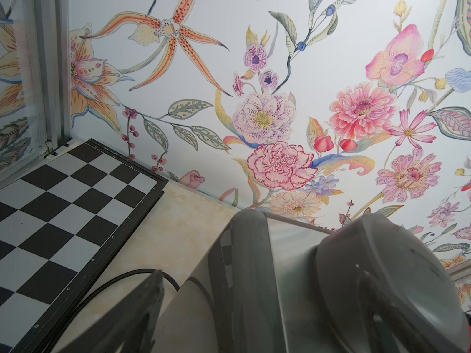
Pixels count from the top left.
Input: In 3D, how far are the fingertips from the chessboard near (61, 219)? Round it.
Output: approx. 0.33m
